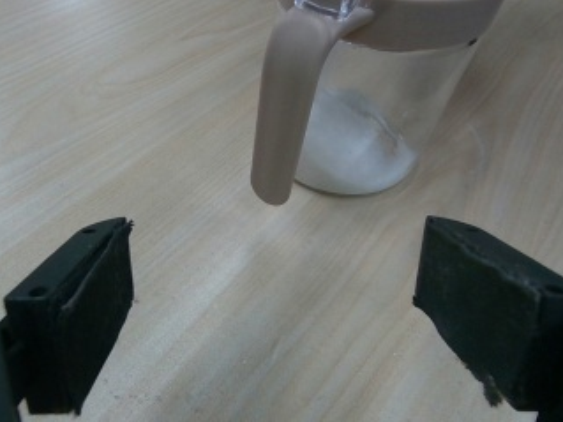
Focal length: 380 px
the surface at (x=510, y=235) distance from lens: 18 cm
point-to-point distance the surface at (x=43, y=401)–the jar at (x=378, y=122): 14 cm
